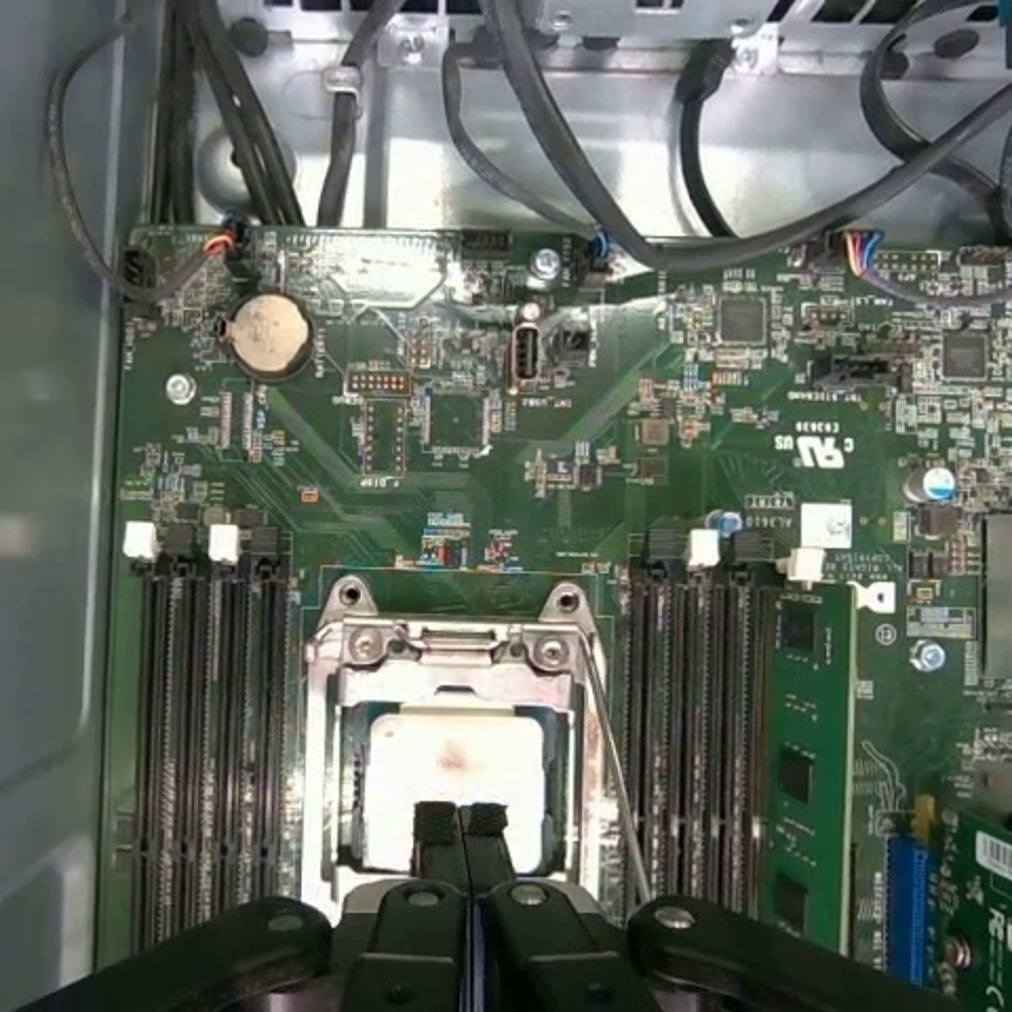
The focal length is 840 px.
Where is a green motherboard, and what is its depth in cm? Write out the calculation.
Position in the image: (764, 458)
Edges: (112, 592), (984, 615)
Size in the image = sqrt((984 - 112)^2 + (615 - 592)^2) = 872 px
True size ≈ 22.5 cm
Depth = focal length * true size / size in the image = 840 * 22.5 / 872 = 21.7 cm
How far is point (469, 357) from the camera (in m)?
0.218
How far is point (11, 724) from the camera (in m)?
0.173
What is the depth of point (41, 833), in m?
0.188
